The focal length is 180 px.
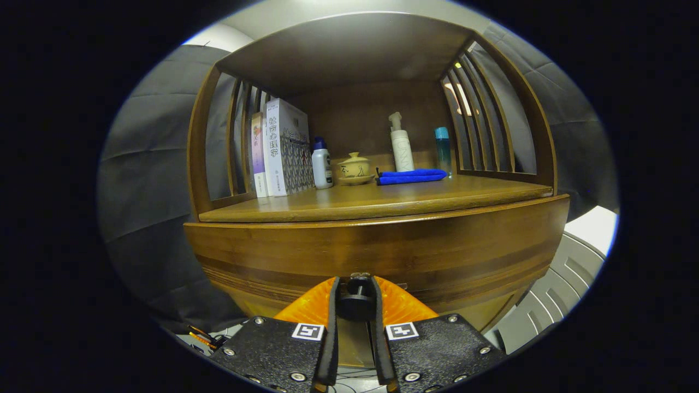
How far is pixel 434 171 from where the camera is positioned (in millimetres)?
331

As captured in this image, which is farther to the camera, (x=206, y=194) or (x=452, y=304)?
(x=206, y=194)

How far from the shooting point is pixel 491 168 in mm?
295

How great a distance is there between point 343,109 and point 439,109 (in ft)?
0.979

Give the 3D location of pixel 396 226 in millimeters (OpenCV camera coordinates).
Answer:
(36, 23, 151)

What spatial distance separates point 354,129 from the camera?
0.488 meters

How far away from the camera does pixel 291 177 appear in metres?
0.369

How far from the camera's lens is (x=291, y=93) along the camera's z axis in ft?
1.494

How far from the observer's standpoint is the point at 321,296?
10.7 centimetres

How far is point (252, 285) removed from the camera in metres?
0.186

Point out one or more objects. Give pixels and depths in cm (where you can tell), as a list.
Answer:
- drawer (382,245): 15.5 cm
- countertop (377,201)
- blue cloth (410,176): 33.3 cm

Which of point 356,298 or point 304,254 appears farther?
point 304,254

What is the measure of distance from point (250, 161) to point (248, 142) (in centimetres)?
5.7

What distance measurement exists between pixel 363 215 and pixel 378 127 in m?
0.421

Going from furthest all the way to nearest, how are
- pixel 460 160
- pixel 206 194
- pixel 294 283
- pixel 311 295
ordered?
pixel 460 160 → pixel 206 194 → pixel 294 283 → pixel 311 295

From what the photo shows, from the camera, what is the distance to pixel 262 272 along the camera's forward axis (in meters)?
0.178

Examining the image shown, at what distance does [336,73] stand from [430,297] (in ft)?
1.942

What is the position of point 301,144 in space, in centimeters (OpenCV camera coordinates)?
(-13.5, -17.1, 41.7)
